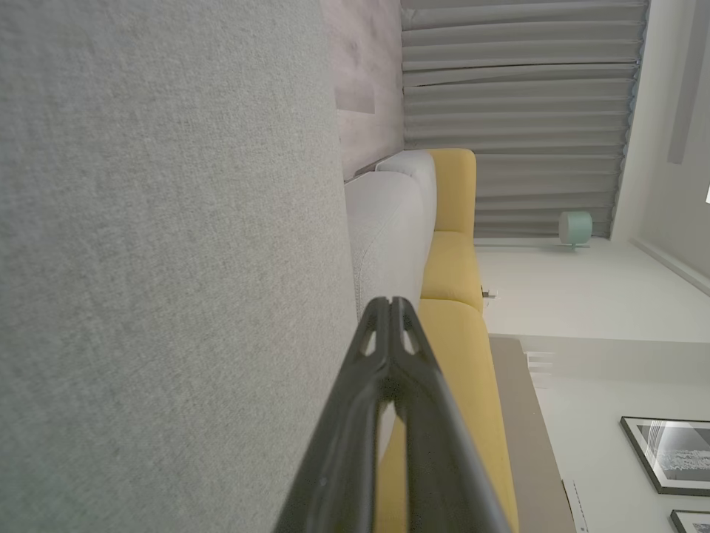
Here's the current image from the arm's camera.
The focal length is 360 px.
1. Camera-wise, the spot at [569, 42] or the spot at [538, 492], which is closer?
spot at [538, 492]
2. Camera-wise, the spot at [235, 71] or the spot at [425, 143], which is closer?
spot at [235, 71]
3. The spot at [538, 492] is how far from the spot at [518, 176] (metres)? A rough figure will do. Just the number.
3.0
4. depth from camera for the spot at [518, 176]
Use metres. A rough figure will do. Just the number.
3.4
